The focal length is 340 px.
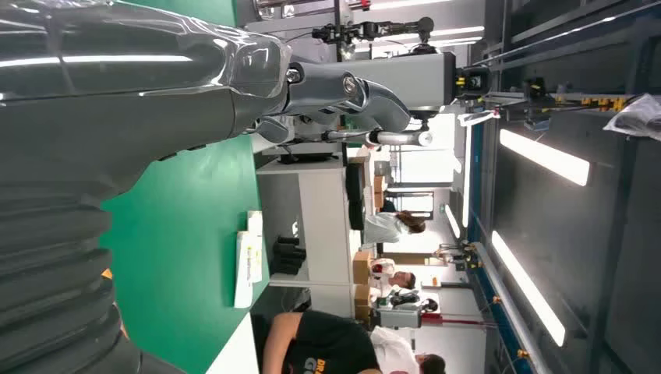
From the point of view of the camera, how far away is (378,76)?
62.57 inches
